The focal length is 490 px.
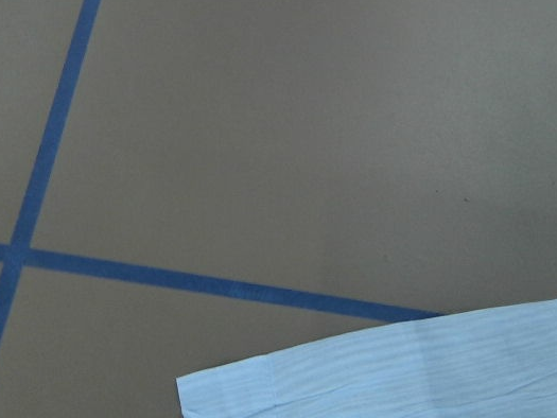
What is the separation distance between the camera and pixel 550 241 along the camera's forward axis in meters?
0.32

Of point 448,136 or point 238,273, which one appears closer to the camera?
point 238,273

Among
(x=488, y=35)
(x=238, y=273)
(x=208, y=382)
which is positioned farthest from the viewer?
(x=488, y=35)

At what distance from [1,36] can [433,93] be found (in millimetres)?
274

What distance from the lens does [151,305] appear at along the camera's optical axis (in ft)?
0.85

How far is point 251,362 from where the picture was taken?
261mm

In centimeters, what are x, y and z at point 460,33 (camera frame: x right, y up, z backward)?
(13.0, 12.5, -35.5)

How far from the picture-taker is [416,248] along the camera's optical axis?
0.986 ft

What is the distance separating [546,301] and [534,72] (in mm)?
163

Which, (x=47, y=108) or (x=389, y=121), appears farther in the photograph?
(x=389, y=121)

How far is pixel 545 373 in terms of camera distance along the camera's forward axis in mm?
293

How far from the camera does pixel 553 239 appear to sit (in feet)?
1.05

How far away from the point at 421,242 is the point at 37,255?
218mm

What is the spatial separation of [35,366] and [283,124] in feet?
0.63

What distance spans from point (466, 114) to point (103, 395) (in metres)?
0.28

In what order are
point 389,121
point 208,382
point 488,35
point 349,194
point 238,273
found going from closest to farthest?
1. point 208,382
2. point 238,273
3. point 349,194
4. point 389,121
5. point 488,35

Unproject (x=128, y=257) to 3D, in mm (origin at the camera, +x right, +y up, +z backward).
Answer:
(-81, -26, -264)

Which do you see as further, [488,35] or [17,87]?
[488,35]

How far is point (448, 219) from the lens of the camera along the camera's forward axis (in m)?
0.31

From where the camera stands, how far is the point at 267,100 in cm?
30.8

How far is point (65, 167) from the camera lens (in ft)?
0.89

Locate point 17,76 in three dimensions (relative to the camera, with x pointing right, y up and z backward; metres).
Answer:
(-0.152, 0.077, -0.279)

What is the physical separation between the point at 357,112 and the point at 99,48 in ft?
0.54
